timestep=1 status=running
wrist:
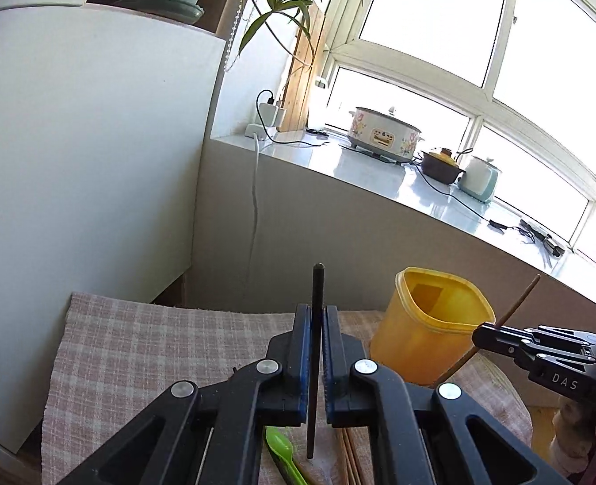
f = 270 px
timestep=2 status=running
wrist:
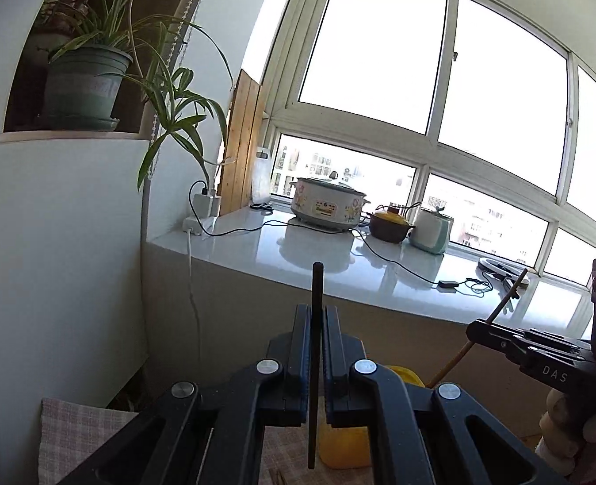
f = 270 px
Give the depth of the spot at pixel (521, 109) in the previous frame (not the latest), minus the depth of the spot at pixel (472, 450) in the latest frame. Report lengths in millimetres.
787

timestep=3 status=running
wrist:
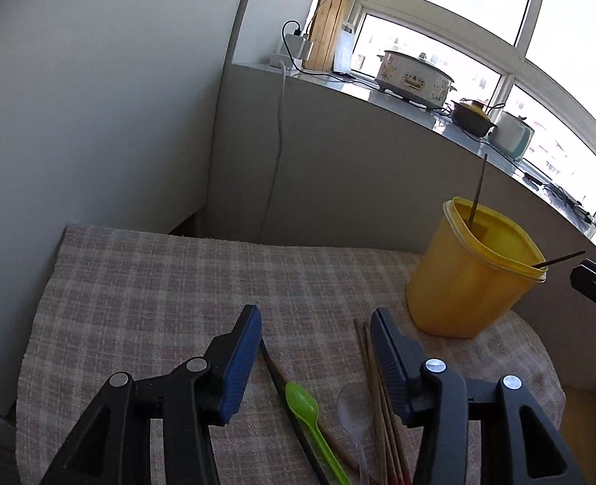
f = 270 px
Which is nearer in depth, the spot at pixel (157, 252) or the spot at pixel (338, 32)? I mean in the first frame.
spot at pixel (157, 252)

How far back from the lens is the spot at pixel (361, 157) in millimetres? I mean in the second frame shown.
1138

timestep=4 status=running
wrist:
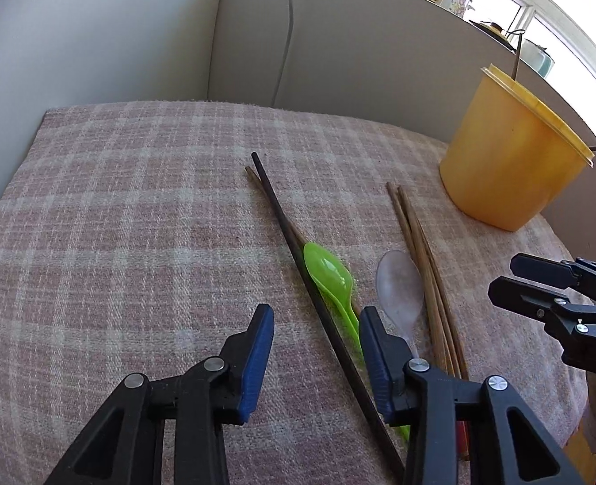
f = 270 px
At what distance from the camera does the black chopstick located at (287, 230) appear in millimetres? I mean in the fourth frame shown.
171

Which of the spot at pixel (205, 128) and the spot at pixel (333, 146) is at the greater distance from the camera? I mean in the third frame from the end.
spot at pixel (333, 146)

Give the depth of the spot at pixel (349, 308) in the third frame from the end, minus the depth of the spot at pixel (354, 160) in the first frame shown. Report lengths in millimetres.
-211

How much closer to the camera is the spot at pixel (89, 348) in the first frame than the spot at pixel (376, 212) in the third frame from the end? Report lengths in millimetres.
752

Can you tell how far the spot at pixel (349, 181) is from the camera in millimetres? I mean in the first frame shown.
472

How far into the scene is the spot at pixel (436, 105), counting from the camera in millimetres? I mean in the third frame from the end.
993

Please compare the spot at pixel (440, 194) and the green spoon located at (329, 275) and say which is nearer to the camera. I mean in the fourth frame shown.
green spoon located at (329, 275)

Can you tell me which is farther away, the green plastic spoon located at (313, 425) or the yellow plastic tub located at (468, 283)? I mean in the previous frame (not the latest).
yellow plastic tub

